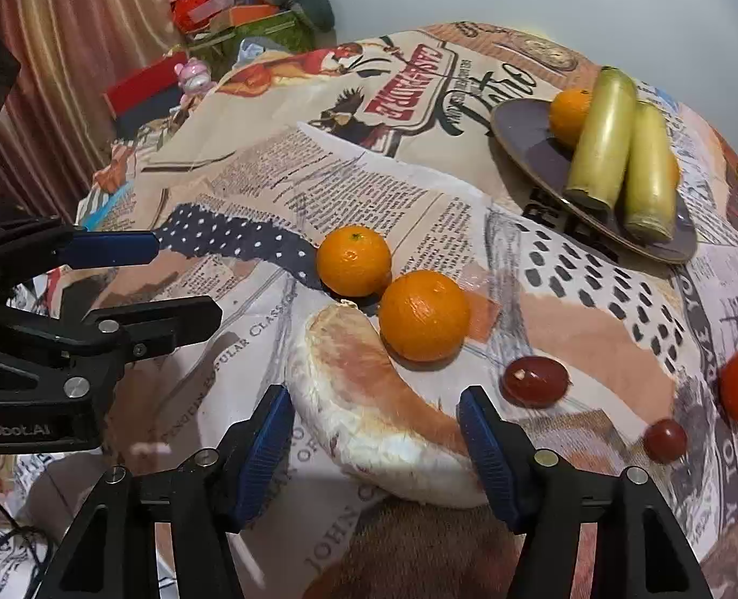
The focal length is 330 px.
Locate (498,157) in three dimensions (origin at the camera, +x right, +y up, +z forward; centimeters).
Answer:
(9.2, 10.3, 21.0)

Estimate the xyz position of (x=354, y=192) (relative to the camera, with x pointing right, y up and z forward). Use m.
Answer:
(-0.009, 0.066, 0.197)

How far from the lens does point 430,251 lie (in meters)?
0.17

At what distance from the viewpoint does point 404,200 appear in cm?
18.8

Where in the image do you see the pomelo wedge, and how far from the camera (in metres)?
(377, 418), 0.101 metres

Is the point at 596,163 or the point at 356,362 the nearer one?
the point at 356,362

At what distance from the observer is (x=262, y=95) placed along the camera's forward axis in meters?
0.28

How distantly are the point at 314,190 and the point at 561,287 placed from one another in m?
0.15

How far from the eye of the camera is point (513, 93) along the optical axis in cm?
31.2

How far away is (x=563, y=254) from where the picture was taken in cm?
16.2

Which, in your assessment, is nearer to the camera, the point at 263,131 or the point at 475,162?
the point at 475,162

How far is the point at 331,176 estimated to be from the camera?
0.20m

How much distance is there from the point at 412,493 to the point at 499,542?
0.04m

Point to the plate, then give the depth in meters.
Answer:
(521, 135), 0.214 meters

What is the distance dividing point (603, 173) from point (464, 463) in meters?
0.17

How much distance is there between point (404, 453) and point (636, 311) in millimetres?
150

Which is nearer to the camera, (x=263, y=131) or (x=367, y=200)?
(x=367, y=200)

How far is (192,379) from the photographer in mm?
127

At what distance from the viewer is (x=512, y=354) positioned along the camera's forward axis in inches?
5.29
